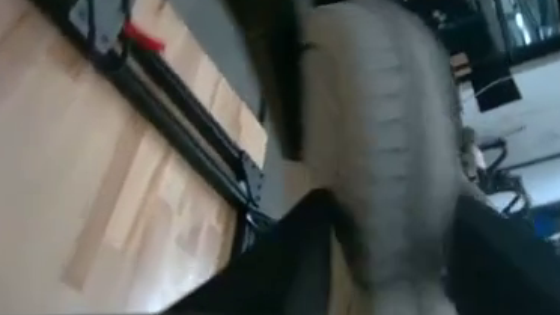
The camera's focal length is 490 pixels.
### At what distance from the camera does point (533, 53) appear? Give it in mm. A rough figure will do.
4820

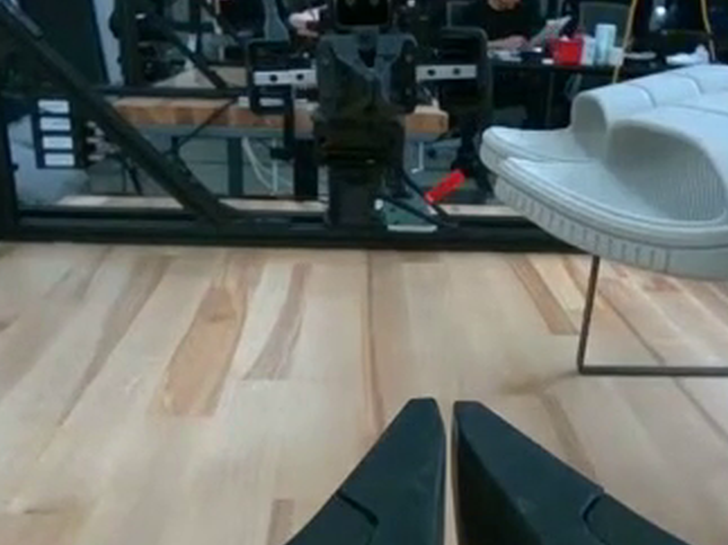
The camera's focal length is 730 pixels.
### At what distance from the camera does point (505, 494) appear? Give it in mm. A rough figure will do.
77

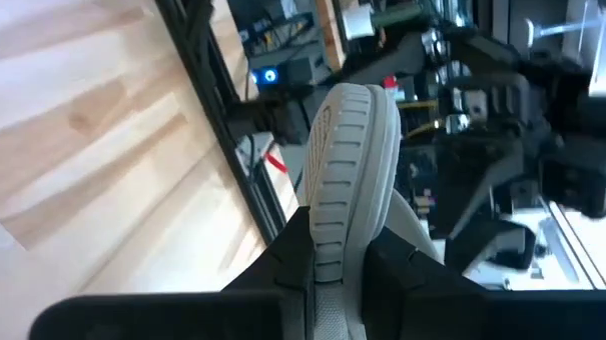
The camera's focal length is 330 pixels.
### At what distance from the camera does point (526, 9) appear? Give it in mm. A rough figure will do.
3309

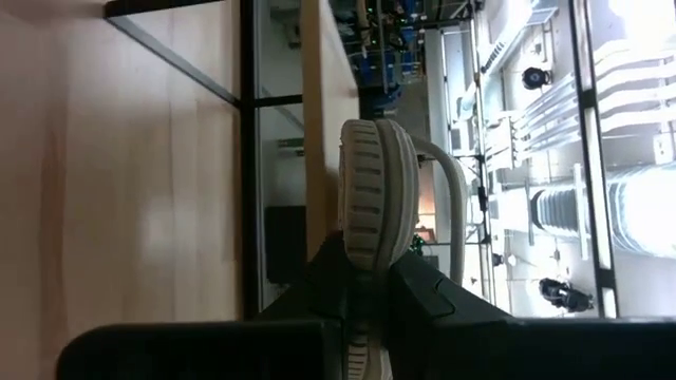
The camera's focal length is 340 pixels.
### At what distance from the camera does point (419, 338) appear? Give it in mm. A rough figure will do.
66

